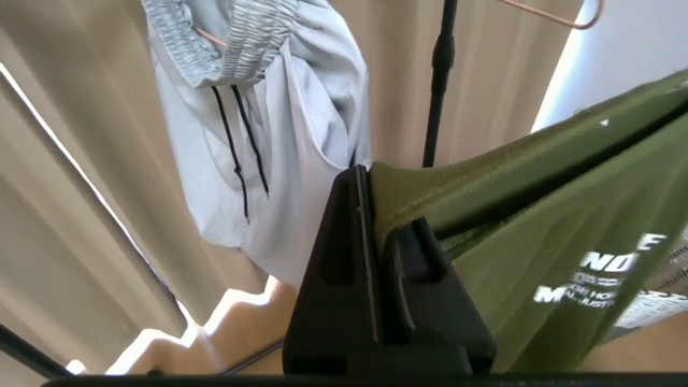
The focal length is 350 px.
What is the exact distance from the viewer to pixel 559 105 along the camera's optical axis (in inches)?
44.93

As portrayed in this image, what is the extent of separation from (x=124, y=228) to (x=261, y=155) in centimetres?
43.4

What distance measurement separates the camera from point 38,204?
0.58 metres

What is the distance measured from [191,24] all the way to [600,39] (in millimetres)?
1084

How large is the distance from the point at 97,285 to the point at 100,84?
44.5 centimetres

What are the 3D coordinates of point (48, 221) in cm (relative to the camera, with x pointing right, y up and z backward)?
(-51.6, -5.3, -60.7)

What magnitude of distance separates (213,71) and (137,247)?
546 mm

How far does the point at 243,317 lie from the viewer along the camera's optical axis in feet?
3.40

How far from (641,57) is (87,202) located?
1382 mm

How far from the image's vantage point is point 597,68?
1017 millimetres

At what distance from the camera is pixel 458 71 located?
838 millimetres

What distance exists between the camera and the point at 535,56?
3.018ft

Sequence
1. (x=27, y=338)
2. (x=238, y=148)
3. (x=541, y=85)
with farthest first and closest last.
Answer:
(x=541, y=85) > (x=27, y=338) > (x=238, y=148)

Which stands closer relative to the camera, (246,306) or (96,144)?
(96,144)

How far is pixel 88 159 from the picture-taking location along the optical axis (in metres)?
0.59

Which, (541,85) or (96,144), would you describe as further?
(541,85)

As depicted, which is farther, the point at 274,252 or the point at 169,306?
the point at 169,306

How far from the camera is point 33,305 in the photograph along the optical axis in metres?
0.69

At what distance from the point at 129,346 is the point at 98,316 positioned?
161 mm

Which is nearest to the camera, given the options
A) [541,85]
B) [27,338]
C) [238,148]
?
[238,148]

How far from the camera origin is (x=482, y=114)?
96.9cm

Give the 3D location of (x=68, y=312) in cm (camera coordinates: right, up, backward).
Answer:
(-59.7, -26.4, -75.1)

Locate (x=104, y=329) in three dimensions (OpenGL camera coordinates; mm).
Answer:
(-575, -335, -835)
